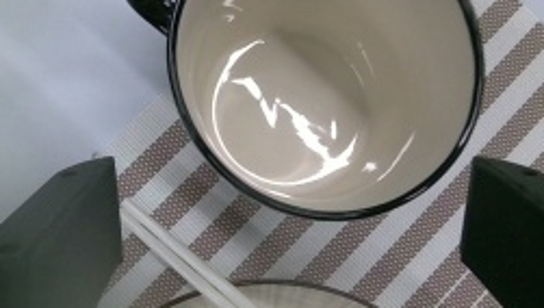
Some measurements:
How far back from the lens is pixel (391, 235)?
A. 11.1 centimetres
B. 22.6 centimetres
B.

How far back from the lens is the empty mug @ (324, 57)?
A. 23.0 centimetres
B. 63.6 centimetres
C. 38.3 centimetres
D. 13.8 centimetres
A.

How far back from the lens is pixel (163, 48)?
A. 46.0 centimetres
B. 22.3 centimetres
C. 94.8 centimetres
B.

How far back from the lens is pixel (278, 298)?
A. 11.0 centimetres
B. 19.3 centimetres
B.

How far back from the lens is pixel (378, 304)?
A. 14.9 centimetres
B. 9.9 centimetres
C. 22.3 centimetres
C.

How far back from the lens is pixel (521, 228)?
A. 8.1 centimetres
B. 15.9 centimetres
A.

